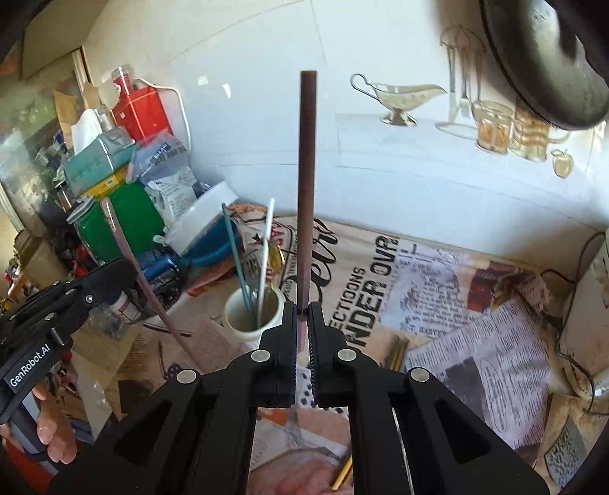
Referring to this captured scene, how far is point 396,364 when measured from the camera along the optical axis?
11.33 inches

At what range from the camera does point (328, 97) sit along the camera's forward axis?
29.3 centimetres

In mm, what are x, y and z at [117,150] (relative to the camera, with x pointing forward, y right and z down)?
(374, -402, -226)

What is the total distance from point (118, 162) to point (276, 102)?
1.229 ft

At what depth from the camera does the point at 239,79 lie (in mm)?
321

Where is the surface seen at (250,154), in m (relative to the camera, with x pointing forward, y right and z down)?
(0.440, -0.096, -0.196)

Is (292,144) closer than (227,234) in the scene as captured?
Yes

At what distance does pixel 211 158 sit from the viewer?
496mm

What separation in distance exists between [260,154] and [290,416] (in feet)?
1.491

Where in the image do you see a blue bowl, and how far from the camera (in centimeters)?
[205,251], 47.2 centimeters

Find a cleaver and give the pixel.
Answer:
(563,453)

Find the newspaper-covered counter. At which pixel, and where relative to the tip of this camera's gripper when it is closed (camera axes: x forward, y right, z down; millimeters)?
(475, 304), offset (185, 307, 56)

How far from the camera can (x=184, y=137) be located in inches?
18.64

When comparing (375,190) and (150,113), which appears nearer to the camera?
(375,190)

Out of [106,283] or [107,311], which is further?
[107,311]

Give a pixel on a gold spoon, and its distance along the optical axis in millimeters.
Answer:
[274, 257], 313 millimeters

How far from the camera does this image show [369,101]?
0.270m

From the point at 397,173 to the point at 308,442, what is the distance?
0.413 metres

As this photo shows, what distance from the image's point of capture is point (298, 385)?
301 millimetres

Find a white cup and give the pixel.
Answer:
(247, 327)

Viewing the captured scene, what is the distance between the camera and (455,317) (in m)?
0.313

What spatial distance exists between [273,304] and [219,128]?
36.7 centimetres
